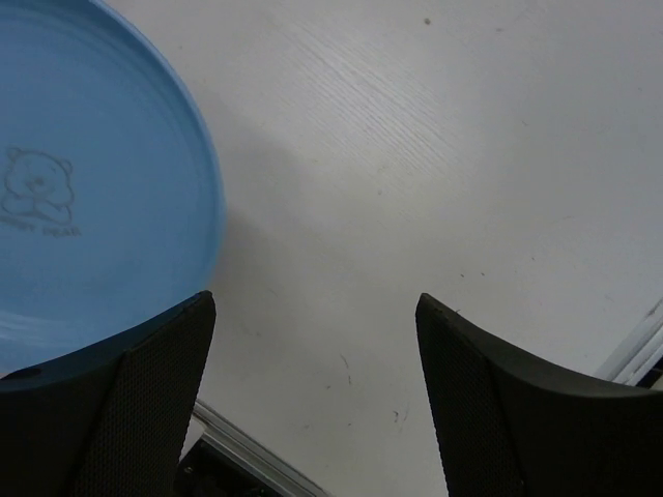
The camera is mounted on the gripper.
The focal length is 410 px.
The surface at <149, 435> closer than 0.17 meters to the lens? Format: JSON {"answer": true}
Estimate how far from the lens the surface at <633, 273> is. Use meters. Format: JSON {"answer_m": 0.439}
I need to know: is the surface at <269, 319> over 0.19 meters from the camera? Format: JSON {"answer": true}
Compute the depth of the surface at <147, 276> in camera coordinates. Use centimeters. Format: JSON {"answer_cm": 23.7}
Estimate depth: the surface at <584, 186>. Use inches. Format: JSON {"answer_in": 16.8}
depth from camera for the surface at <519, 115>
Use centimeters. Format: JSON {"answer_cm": 41.9}
